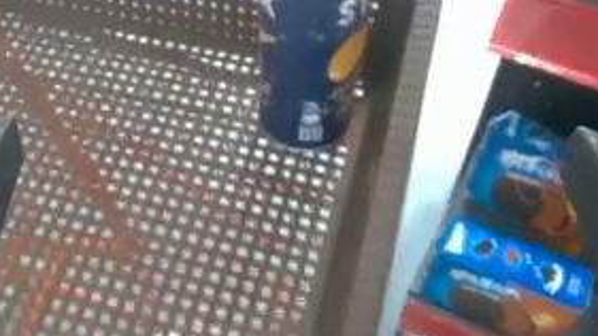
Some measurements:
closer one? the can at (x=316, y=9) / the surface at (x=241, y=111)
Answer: The can at (x=316, y=9) sits closer.
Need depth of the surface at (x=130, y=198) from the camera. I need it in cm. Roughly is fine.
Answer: Maybe 46 centimetres.
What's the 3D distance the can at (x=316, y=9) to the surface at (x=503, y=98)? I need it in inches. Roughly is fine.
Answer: Around 19 inches, point to point.
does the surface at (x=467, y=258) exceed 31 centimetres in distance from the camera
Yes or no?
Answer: yes
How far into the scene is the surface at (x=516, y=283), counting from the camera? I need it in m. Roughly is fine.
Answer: 0.65 metres or so.
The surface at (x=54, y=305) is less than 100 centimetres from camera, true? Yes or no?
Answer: yes
